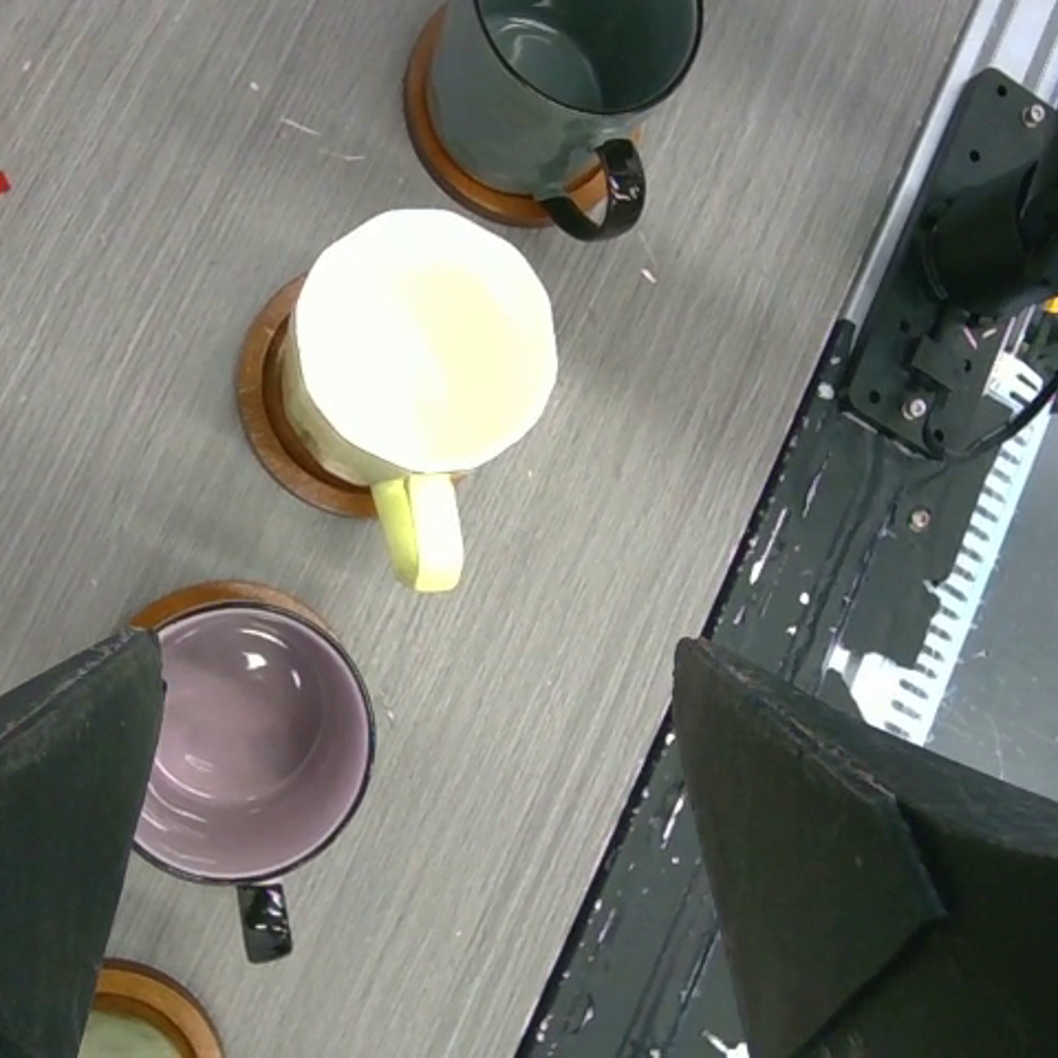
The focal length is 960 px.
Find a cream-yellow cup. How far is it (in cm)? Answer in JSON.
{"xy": [424, 342], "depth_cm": 29.3}
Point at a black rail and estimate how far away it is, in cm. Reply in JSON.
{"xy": [907, 439], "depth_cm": 46.5}
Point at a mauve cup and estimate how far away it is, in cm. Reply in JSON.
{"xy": [256, 752], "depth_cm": 36.1}
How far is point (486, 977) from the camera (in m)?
0.41
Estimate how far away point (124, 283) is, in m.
0.39
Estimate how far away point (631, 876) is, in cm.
43.1
